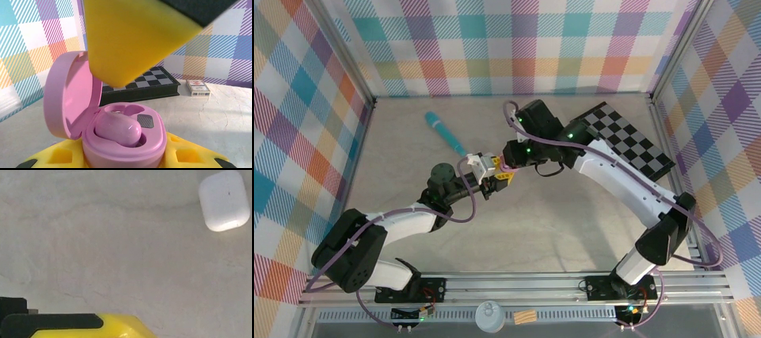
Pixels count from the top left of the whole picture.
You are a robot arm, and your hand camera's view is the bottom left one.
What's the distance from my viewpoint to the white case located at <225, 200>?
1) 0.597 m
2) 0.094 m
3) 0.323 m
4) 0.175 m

3) 0.323 m

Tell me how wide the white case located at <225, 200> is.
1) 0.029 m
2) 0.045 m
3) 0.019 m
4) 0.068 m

2) 0.045 m

